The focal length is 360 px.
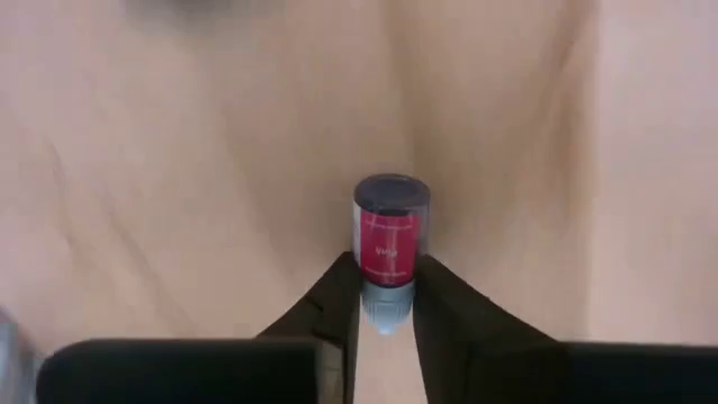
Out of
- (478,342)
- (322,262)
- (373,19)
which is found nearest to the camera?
(478,342)

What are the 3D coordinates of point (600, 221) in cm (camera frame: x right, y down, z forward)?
(6.9, 0.5, 10.2)

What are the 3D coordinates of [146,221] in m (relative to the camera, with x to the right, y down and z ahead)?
(-0.064, 0.005, 0.111)

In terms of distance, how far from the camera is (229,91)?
93 mm

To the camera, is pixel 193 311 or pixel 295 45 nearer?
pixel 295 45

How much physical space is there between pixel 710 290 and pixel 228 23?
15.6 centimetres

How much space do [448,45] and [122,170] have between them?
0.310ft

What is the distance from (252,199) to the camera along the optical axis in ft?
0.346

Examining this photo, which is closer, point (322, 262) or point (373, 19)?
point (373, 19)

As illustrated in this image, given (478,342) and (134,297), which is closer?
(478,342)

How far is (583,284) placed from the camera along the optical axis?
0.112 m

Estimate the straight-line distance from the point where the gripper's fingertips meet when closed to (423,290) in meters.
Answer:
0.024

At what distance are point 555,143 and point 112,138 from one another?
0.390 ft

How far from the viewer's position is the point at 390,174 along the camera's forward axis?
0.327 feet

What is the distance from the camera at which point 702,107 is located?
88 mm

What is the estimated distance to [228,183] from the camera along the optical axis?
0.104 m

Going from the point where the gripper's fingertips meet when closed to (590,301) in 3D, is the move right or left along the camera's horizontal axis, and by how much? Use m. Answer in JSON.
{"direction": "right", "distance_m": 0.064}

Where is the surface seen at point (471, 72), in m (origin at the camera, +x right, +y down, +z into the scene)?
(0.028, -0.032, 0.088)

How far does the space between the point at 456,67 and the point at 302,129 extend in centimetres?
4.1

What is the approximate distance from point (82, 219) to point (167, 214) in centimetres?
2.8

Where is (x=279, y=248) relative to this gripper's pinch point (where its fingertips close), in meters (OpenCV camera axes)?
(-0.034, -0.005, 0.003)

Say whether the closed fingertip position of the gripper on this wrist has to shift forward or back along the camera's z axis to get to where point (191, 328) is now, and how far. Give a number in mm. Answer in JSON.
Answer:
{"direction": "forward", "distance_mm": 19}

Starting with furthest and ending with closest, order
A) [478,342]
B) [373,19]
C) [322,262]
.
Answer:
[322,262] → [373,19] → [478,342]

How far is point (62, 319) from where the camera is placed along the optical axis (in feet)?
0.427

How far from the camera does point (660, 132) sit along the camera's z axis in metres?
0.091

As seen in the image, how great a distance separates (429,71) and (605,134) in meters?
0.048

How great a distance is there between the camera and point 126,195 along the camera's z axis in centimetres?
10.7
